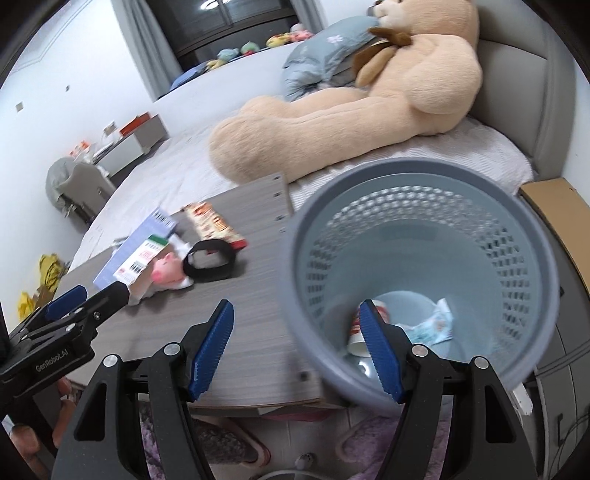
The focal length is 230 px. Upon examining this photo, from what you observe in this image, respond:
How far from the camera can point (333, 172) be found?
0.488 m

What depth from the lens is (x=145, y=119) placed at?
1259 millimetres

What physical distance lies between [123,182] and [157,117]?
66.1 centimetres

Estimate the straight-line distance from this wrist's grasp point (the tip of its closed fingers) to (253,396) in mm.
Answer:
82

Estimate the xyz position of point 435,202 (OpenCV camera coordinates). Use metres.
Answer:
(0.180, -0.064, 0.249)

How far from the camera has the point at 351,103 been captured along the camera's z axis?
465mm

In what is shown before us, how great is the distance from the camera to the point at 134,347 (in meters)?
0.200

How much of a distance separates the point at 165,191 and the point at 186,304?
0.677 m

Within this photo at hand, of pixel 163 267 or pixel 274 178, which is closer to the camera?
pixel 163 267

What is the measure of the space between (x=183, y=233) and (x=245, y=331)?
20.4 cm

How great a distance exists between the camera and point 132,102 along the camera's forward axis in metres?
1.191

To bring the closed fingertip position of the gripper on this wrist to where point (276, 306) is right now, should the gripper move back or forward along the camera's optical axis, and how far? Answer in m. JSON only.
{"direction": "forward", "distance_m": 0.064}

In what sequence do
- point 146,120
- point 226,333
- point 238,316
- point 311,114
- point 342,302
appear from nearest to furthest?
point 226,333 < point 238,316 < point 342,302 < point 311,114 < point 146,120

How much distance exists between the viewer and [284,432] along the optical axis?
1.869 ft

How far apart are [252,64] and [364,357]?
1.822 metres

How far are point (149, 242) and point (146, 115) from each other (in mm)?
1829

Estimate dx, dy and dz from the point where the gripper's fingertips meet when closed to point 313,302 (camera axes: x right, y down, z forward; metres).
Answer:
(0.015, 0.010, 0.077)

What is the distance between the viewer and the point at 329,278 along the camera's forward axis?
0.900 feet

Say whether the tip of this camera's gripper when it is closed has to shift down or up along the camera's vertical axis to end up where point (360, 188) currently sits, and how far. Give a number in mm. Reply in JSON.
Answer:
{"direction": "up", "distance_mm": 111}

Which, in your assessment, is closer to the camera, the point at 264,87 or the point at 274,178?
the point at 274,178

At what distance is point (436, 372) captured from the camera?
5.9cm

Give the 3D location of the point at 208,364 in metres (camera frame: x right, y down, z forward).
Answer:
(-0.035, 0.044, 0.078)

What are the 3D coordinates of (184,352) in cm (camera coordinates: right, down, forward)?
(-4.2, 3.8, 7.2)

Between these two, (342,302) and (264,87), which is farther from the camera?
(264,87)

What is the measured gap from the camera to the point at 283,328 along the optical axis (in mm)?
178

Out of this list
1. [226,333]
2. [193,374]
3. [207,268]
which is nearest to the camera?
[193,374]

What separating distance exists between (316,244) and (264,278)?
0.208 feet
